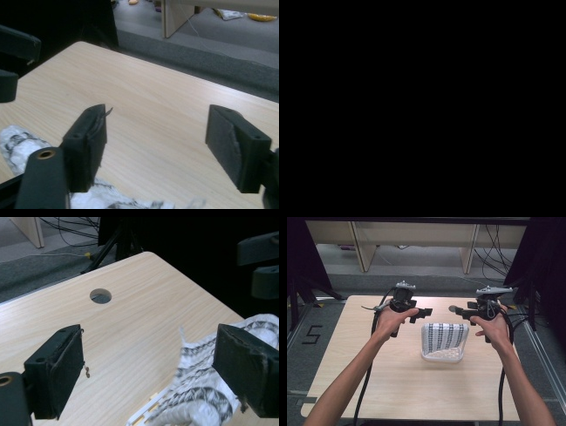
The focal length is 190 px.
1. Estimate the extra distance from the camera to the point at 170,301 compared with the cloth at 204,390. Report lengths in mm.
336 mm
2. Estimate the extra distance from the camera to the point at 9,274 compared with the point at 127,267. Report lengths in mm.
737 mm
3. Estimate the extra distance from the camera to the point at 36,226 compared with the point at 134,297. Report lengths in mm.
911 mm
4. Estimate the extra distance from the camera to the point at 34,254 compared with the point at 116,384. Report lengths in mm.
1119 mm
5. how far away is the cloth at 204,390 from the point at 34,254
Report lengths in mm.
1654 mm
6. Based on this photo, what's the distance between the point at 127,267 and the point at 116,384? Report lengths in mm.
326 mm
